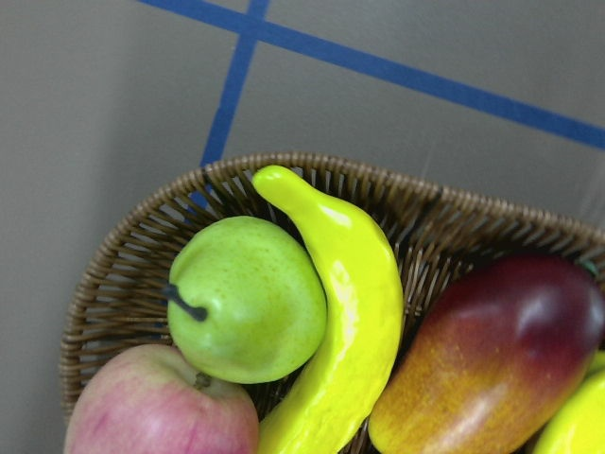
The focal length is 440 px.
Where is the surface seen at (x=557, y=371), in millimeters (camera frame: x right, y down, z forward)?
(99, 57, 170)

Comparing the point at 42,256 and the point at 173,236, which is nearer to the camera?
the point at 173,236

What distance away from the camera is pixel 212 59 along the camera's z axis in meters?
0.229

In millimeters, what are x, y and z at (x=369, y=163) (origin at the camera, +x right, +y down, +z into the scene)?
(35, -33, 229)

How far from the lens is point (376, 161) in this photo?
0.229 meters

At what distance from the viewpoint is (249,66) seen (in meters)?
0.227

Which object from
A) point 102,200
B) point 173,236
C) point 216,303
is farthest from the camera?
point 102,200

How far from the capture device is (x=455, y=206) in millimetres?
186

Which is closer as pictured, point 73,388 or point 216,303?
point 216,303

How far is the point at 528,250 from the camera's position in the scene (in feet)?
0.650

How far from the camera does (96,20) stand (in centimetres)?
23.1

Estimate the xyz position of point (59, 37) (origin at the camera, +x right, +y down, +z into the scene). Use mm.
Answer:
(-131, -101, 234)

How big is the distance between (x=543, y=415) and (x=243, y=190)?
15.9 cm

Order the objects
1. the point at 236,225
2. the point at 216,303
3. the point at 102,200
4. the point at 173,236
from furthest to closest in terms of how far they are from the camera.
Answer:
the point at 102,200 > the point at 173,236 > the point at 236,225 > the point at 216,303

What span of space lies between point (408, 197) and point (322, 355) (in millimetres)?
78

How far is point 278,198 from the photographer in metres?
0.185

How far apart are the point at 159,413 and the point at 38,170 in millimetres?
159

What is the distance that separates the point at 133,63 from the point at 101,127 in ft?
0.127

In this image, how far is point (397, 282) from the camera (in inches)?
7.45

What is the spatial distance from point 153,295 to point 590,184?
0.232 m

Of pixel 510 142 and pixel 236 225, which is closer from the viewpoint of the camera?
pixel 236 225

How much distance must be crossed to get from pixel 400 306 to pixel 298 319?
4.7 centimetres

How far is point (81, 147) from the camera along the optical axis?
0.242 metres
